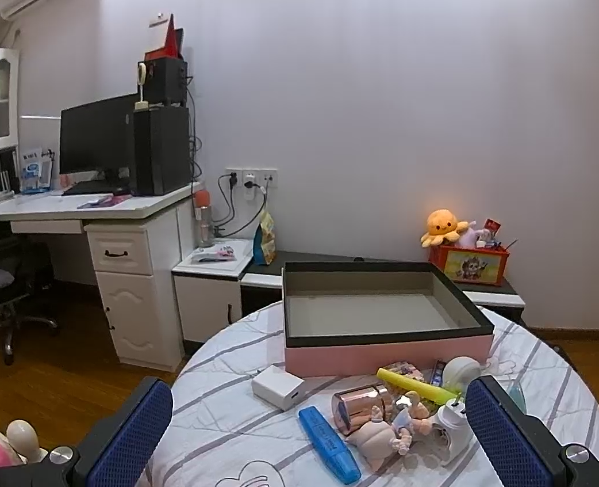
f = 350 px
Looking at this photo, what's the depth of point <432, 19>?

roughly 130 centimeters

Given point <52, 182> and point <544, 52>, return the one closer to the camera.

point <544, 52>

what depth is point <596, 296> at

roughly 152 centimeters

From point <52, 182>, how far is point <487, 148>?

roughly 242 centimeters

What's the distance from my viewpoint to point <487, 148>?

roughly 144 centimeters

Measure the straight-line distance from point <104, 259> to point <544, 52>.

roughly 218 centimeters

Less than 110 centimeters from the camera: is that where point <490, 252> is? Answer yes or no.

no

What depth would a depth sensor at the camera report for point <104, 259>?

roughly 127 centimeters

